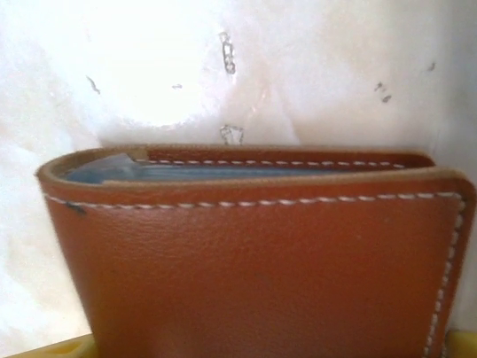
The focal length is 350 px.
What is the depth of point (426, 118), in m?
0.066
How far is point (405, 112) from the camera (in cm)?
6.5
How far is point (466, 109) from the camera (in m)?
0.064
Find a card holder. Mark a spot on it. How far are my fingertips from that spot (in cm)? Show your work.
Where the fingertips would meet: pixel (284, 348), depth: about 9.3 cm
Card holder: pixel (245, 275), depth: about 5.9 cm
Ahead = object depth - fingertip depth = 5.9 - 9.3 = -3.4 cm
Right of the fingertips: about -0.7 cm
Down from the fingertips: about -2.5 cm
Distance = sqrt(ahead^2 + right^2 + down^2) = sqrt((-3.4)^2 + (-0.7)^2 + (-2.5)^2) = 4.3 cm
